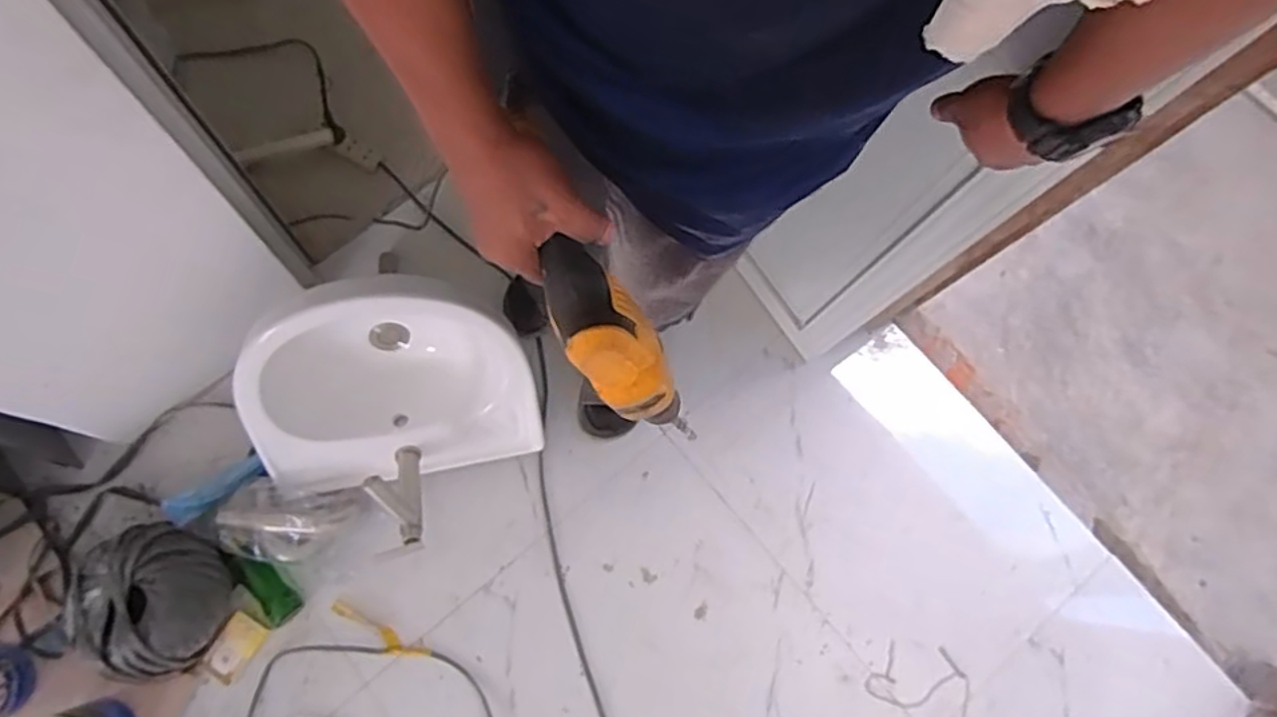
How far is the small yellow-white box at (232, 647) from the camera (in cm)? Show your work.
Opposite edges: (255, 618), (215, 679)
Real size ≈ 10.8 cm
Size in the image = √((255 - 215)² + (679 - 618)²) = 73 px
Focal length ≈ 750 px
Depth = focal length × real size / size in the image = 750 × 10.8 / 73 = 111.0 cm
